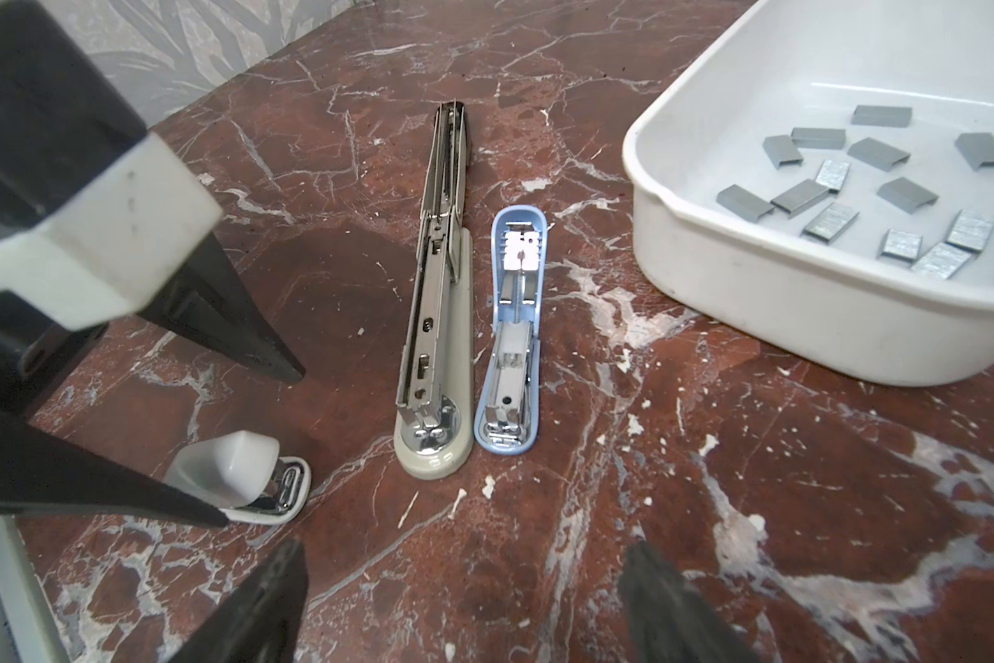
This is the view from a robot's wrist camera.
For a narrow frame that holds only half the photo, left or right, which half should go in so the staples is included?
Right
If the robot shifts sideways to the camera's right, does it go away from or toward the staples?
Toward
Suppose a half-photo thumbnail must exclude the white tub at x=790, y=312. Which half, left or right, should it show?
Left
